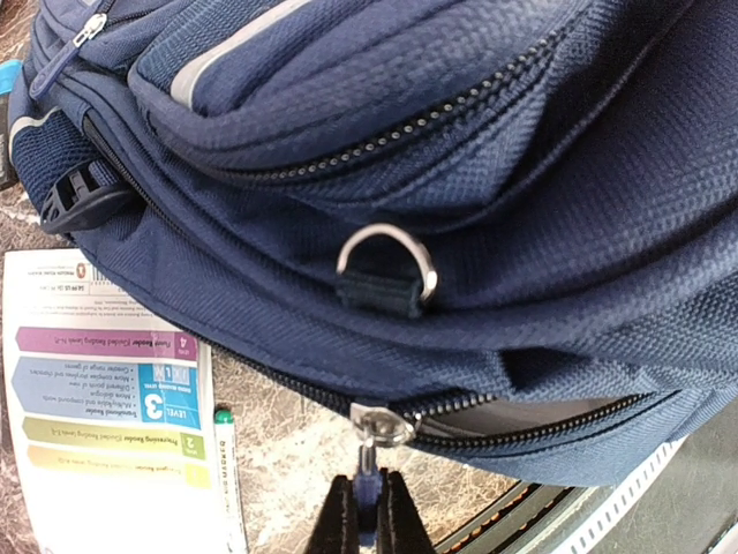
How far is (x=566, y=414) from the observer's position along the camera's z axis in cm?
6.7

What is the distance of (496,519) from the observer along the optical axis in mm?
245

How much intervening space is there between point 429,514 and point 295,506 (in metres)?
0.091

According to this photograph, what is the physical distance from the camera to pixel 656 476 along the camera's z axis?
0.894ft

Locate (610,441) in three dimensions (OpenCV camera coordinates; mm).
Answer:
(57, 37, 72)

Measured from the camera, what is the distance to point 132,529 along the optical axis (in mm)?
189

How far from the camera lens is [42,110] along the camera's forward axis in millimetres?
151

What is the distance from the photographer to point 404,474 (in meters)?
0.232

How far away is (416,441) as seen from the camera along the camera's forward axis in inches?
2.88

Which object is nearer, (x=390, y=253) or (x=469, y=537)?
(x=390, y=253)

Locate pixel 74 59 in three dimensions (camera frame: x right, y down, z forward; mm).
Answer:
(-128, -98, 126)

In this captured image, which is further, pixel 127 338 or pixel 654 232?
pixel 127 338

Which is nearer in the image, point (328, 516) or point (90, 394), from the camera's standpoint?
point (328, 516)

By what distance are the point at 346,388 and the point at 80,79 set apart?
16.1 cm

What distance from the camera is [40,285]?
0.195 metres

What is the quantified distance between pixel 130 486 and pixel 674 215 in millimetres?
276

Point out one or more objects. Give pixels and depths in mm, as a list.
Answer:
- green-capped pen (225, 473): 204 mm
- zipper slider (382, 425): 71 mm
- booklet (104, 392): 196 mm

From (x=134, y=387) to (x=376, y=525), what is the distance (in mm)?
184
